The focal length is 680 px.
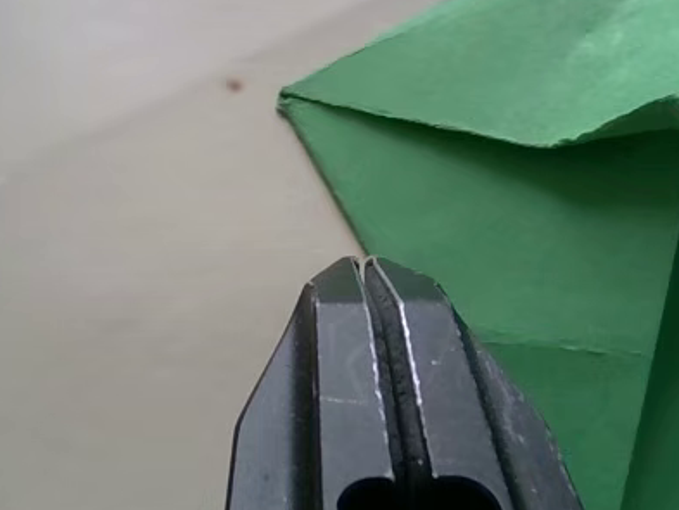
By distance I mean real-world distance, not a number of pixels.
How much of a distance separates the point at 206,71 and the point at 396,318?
77 mm

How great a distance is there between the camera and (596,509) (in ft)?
0.287

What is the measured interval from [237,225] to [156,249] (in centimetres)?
1.4

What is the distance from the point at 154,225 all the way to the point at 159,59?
40 mm

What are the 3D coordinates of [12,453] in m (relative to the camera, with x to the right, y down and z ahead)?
(-0.041, 0.025, 0.084)

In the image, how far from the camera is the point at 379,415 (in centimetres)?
6.3

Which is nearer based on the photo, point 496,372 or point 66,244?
point 496,372

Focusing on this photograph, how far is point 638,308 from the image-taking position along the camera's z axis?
0.102 meters

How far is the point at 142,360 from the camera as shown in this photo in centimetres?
9.4

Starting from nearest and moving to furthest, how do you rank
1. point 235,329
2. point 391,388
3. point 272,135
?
1. point 391,388
2. point 235,329
3. point 272,135

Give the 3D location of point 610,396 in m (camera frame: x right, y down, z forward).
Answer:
(0.037, 0.019, 0.095)

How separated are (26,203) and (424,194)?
6.5cm

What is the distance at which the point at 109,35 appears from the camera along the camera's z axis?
0.131 m

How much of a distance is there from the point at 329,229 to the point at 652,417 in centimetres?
5.5

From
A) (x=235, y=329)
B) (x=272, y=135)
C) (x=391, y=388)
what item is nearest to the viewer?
(x=391, y=388)

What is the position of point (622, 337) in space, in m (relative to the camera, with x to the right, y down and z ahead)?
(0.041, 0.012, 0.100)

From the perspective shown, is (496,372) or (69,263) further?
(69,263)

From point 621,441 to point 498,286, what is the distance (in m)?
0.028

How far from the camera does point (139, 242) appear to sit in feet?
0.345

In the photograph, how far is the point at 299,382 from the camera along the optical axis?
0.068 m

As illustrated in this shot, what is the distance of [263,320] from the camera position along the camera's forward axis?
0.101 metres

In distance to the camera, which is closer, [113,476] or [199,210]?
[113,476]

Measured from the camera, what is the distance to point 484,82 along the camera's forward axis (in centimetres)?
13.3
